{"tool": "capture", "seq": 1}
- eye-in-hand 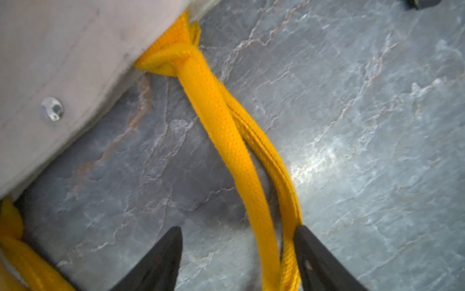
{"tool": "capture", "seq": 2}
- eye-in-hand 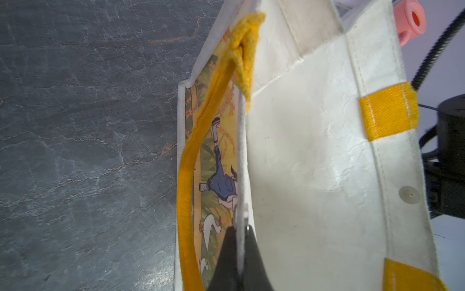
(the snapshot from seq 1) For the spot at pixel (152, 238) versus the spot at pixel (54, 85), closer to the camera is the spot at pixel (54, 85).
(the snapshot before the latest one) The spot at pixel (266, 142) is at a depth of 9.4 centimetres.
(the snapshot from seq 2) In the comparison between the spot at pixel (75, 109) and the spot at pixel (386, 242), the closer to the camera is the spot at pixel (386, 242).
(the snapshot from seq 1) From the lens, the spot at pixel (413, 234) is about 11.4 centimetres away.
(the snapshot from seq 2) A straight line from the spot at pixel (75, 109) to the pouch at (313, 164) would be 32.6 centimetres long.
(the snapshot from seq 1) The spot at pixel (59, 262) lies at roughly 11.2 centimetres from the camera.
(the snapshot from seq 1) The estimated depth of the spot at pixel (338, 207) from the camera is 10.9 centimetres.
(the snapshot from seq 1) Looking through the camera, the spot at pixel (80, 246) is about 11.0 centimetres away.
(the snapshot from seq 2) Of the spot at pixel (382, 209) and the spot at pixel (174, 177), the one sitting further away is the spot at pixel (174, 177).
